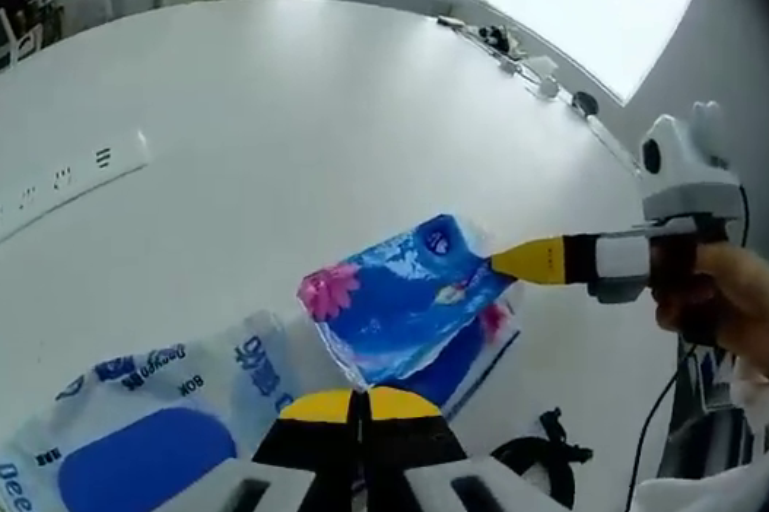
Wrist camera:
(1) If the robot was trying to centre the white power strip, did its aim overshoot to the right?
[a] yes [b] no
Solution: [a] yes
(2) If a scanner bar swept this photo starting at its right side, which would it pass over sooner, the white power strip or the blue pouch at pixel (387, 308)?
[a] the white power strip [b] the blue pouch
Solution: [b] the blue pouch
(3) Which of the white power strip or the blue pouch leaves more empty space between itself and the bottom of the image?
[a] the blue pouch [b] the white power strip
Solution: [b] the white power strip
